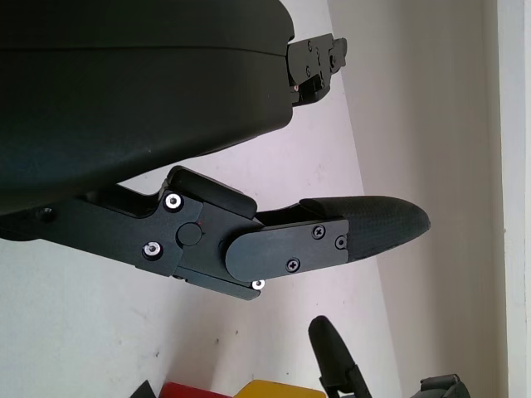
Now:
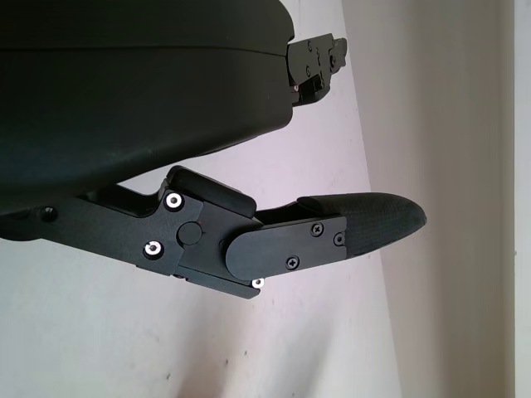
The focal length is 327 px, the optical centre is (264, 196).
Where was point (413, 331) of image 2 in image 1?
[408, 311]
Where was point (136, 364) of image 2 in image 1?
[124, 342]
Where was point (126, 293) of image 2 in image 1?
[111, 273]
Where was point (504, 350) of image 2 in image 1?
[497, 326]
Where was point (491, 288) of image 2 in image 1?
[483, 266]
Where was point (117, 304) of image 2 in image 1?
[102, 284]
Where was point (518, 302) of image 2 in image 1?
[509, 278]
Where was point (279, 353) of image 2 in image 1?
[271, 333]
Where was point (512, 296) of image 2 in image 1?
[503, 273]
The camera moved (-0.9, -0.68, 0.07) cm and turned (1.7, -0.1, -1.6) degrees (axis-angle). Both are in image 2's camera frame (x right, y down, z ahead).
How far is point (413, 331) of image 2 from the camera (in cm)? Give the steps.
In image 1: (408, 311)
Lens distortion: small
Corrected for the turn = (408, 311) rotated by (-1.7, 0.1, 1.6) degrees = (407, 326)
Shift in x = 407 - 413 = -6 px, too small to triangulate
Estimated depth ≈ 46.5 cm
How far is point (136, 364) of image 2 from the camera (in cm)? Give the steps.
In image 1: (124, 342)
Lens distortion: small
Corrected for the turn = (124, 342) rotated by (-1.7, 0.1, 1.6) degrees = (119, 350)
Shift in x = 119 - 136 = -17 px
Pixels from centre = 119 - 264 = -145 px
Depth = (focal length × move right - pixels from centre × move ahead) / shift = (327 × (-0.9) - (-145) × 0.07) / (-17) = (-294.3 - (-10.15)) / (-17) = -284.15 / (-17) = 16.7 cm
